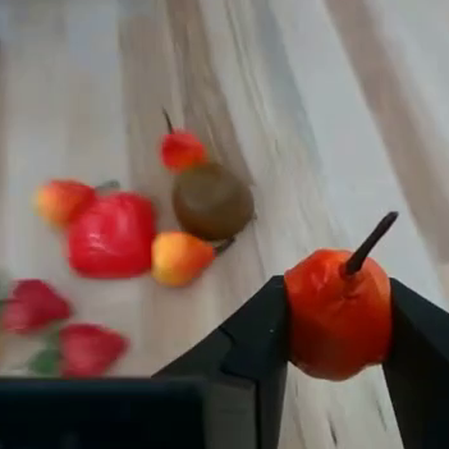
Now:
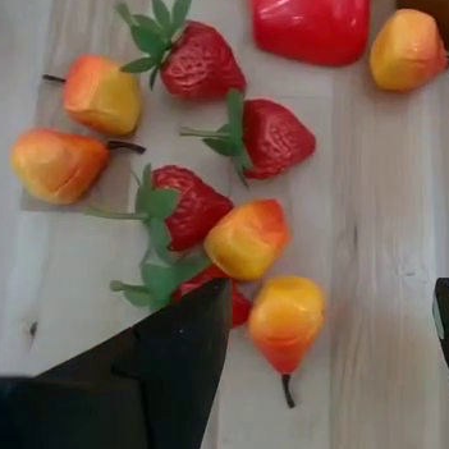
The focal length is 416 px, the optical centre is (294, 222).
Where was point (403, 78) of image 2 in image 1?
[175, 277]
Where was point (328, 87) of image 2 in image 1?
[135, 291]
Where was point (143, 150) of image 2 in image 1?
hidden
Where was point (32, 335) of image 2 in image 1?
out of view
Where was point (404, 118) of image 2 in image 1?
[194, 298]
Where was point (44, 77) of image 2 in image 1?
out of view
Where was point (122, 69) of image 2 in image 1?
out of view
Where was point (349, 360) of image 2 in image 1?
out of view
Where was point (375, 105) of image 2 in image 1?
[171, 295]
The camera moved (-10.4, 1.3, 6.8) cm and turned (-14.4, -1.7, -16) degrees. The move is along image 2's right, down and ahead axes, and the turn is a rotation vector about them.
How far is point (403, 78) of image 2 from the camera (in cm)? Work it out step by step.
Match in image 1: (175, 277)
Lens distortion: small
Without the rotation = (175, 277) rotated by (14.4, 1.7, 16) degrees = (191, 140)
Shift in x = 191 - 403 = -212 px
Pixels from centre = 191 - 294 = -103 px
Depth = (focal length * move right - pixels from centre * move ahead) / shift = (416 * (-10.4) - (-103) * 6.8) / (-212) = (-4326.4 - (-700.4)) / (-212) = -3626 / (-212) = 17.1 cm
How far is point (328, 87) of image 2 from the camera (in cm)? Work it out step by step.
Match in image 1: (135, 291)
Lens distortion: small
Without the rotation = (135, 291) rotated by (14.4, 1.7, 16) degrees = (150, 142)
Shift in x = 150 - 328 = -178 px
Pixels from centre = 150 - 294 = -144 px
Depth = (focal length * move right - pixels from centre * move ahead) / shift = (416 * (-10.4) - (-144) * 6.8) / (-178) = (-4326.4 - (-979.2)) / (-178) = -3347.2 / (-178) = 18.8 cm
